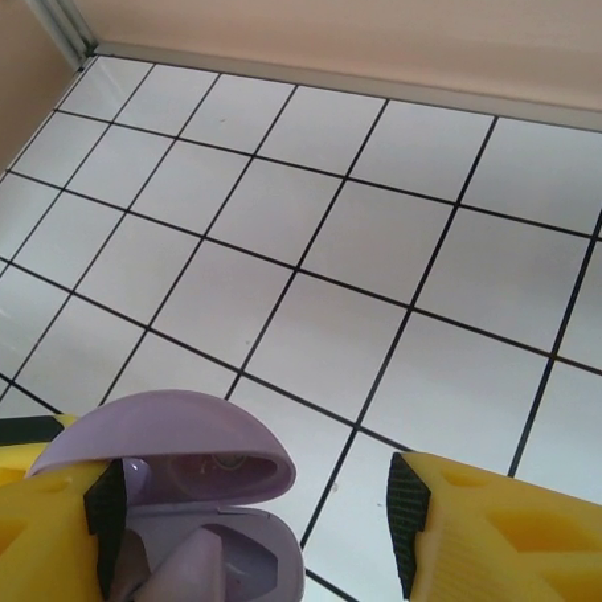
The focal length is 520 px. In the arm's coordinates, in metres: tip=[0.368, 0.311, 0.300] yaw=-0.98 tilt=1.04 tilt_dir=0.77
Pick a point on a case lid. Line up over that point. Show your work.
Case lid: at (191, 446)
Where the gripper would land: (253, 482)
Gap right in the picture: about -0.007 m
Gap up in the picture: about 0.004 m
Picture right, in the arm's axes = (cos(yaw), sin(yaw)) = (cos(-0.98), sin(-0.98)) = (0.557, -0.830)
Picture up, in the arm's axes = (-sin(yaw), cos(yaw)) = (0.830, 0.557)
Move = gap right * picture right + gap up * picture up = -0.007 * (0.557, -0.830) + 0.004 * (0.830, 0.557) = (-0.001, 0.008) m
Goal = tip + move = (0.368, 0.311) + (-0.001, 0.008) = (0.367, 0.319) m
Distance to move = sqrt((-0.001)^2 + 0.008^2) = 0.008 m
Lined up to begin with (within 0.02 m)? 0.008 < 0.02, so yes
